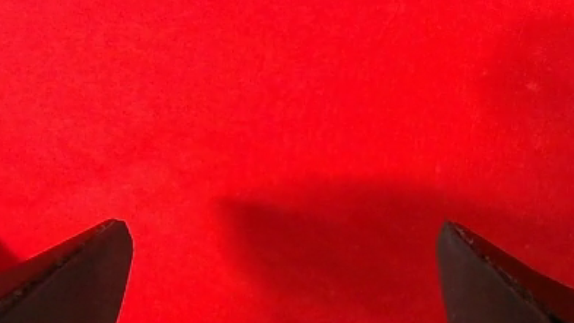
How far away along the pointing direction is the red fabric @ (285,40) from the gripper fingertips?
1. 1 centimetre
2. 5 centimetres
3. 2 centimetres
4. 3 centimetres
2
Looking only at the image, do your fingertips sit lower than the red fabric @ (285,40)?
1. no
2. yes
2
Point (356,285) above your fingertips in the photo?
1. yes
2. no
2
